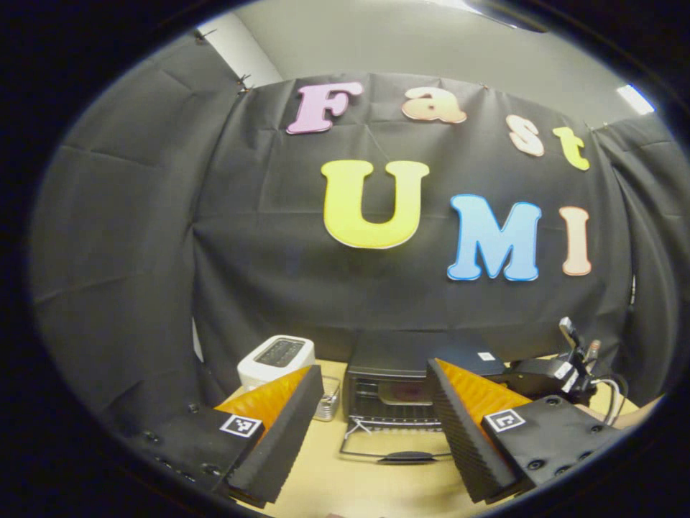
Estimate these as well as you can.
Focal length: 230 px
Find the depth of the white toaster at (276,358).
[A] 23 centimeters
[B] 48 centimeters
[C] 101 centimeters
B
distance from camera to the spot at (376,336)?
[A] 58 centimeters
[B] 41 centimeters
A
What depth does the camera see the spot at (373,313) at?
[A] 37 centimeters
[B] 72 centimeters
B
